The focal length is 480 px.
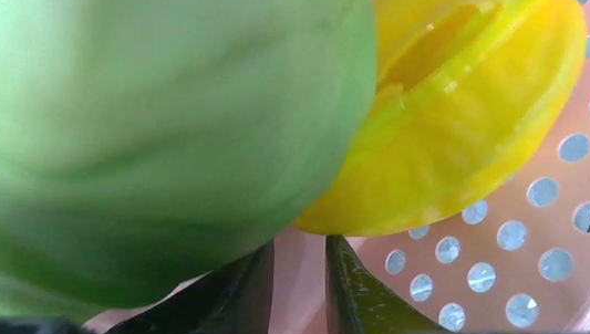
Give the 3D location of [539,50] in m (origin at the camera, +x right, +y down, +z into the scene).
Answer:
(0.059, -0.028, 0.112)

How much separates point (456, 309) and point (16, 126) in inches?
4.37

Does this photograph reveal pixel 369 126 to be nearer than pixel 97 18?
No

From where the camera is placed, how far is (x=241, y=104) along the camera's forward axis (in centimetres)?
8.0

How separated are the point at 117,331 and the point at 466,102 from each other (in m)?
0.088

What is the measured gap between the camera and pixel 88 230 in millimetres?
82

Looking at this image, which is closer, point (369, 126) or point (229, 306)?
point (229, 306)

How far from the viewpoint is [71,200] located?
78 millimetres

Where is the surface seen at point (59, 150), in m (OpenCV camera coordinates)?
(-0.036, -0.002, 0.074)

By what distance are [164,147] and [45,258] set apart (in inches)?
1.15

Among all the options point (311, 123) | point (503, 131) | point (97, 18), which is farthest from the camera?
point (503, 131)

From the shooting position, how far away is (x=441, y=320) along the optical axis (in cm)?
12.9

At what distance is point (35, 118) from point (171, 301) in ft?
0.128

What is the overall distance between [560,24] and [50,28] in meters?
0.110

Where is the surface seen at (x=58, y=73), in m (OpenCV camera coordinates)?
(-0.034, -0.013, 0.070)

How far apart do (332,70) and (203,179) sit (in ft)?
0.103

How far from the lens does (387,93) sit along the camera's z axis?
0.377 ft

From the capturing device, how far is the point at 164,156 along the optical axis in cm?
7.9

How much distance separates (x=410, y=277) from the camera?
0.144 m

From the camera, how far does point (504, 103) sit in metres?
0.111

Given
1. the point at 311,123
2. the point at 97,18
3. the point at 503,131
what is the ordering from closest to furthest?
the point at 97,18
the point at 311,123
the point at 503,131

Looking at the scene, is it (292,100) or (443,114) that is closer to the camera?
(292,100)

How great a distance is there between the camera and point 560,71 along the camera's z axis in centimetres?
11.2
